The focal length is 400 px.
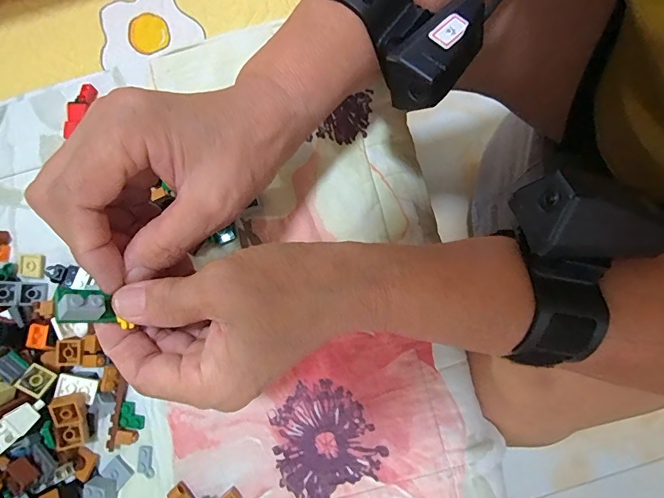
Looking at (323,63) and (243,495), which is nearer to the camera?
(323,63)

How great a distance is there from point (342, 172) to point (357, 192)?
0.02m

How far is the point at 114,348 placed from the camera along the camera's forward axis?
187 mm

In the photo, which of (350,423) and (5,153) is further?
(5,153)

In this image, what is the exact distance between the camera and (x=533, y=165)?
0.53 m

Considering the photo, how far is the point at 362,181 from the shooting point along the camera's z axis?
0.29 metres

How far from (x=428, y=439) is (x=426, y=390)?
30 millimetres

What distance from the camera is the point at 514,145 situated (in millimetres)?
600

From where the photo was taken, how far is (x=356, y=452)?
253 mm

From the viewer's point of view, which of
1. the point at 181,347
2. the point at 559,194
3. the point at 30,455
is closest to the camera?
the point at 559,194

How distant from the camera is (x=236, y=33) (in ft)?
1.00

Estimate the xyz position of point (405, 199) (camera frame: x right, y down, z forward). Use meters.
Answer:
(0.053, -0.036, 0.297)

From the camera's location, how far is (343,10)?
0.720 feet

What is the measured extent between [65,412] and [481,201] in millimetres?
622

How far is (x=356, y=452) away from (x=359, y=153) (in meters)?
0.20

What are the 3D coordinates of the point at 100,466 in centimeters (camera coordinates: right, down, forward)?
(-15.1, 14.2, 25.6)

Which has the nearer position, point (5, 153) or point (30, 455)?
point (30, 455)

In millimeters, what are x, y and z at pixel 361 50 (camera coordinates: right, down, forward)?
(16, -108, 224)

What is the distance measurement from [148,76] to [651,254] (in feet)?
1.08

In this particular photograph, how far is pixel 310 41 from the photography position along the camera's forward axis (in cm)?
21.5

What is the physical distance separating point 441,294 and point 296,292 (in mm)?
64

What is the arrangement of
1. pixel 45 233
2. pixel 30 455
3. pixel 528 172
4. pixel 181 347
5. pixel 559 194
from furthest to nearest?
pixel 528 172, pixel 45 233, pixel 30 455, pixel 181 347, pixel 559 194

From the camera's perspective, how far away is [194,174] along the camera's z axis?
0.590 ft
